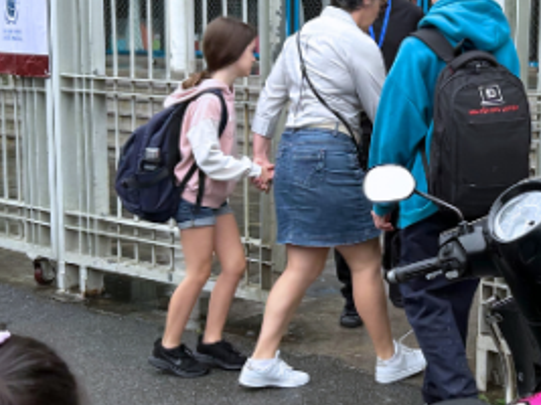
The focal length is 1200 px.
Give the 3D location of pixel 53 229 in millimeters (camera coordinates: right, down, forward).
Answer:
(-1240, 162, 7135)

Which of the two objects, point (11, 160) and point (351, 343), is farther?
point (11, 160)

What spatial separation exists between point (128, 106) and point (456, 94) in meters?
3.11

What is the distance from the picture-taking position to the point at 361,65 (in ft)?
16.4

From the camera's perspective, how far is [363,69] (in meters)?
5.01

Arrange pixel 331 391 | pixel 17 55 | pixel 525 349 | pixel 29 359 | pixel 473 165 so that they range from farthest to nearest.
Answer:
pixel 17 55 > pixel 331 391 > pixel 473 165 > pixel 525 349 > pixel 29 359

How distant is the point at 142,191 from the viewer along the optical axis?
5.38m

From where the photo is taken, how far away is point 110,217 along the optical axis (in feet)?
22.5

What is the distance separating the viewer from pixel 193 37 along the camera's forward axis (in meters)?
6.48

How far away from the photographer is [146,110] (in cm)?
664

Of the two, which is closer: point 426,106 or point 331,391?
point 426,106

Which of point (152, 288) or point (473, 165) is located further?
point (152, 288)

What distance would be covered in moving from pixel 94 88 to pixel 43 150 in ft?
2.09

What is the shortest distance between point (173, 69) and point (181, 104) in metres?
1.07

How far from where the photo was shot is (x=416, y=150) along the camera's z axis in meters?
4.42

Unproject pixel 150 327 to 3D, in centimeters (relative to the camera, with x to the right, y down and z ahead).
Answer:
(-62, 66, 642)

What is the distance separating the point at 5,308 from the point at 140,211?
1796 mm

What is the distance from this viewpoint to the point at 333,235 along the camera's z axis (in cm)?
502

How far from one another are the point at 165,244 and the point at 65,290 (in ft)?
3.12

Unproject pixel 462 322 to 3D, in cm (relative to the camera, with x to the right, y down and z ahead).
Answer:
(75, 47, 465)

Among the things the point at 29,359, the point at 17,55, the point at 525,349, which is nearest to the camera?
the point at 29,359

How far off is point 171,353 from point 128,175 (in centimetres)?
84

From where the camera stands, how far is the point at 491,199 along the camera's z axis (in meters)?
3.96
